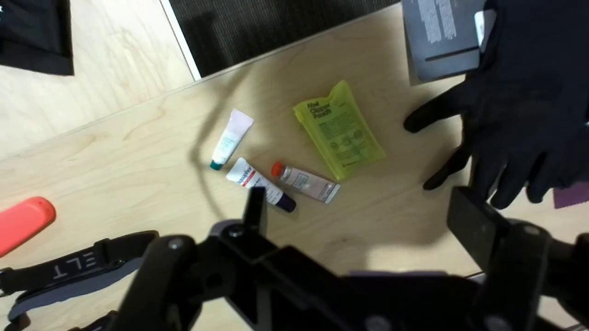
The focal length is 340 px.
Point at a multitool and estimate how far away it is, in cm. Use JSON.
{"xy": [25, 221], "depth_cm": 38.6}
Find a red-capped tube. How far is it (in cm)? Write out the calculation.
Location: (306, 182)
Edges: (272, 170), (335, 195)
Span in pixels = √((335 − 272)² + (195 − 170)²) = 68 px
Physical span ≈ 8.0 cm
Distance = focal length × physical span ÷ span in pixels = 340 × 8.0 ÷ 68 = 40.0 cm
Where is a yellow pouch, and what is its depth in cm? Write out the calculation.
Location: (341, 131)
Edges: (320, 97), (359, 167)
Span in pixels = √((359 − 320)² + (167 − 97)²) = 80 px
Physical span ≈ 9.2 cm
Distance = focal length × physical span ÷ span in pixels = 340 × 9.2 ÷ 80 = 39.1 cm
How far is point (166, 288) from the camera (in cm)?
8.7
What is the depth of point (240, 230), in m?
0.115
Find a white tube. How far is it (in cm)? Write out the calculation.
Location: (233, 138)
Edges: (210, 167), (244, 114)
Span in pixels = √((244 − 210)² + (167 − 114)²) = 63 px
Physical span ≈ 7.1 cm
Distance = focal length × physical span ÷ span in pixels = 340 × 7.1 ÷ 63 = 38.3 cm
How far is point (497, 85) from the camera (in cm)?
31.7
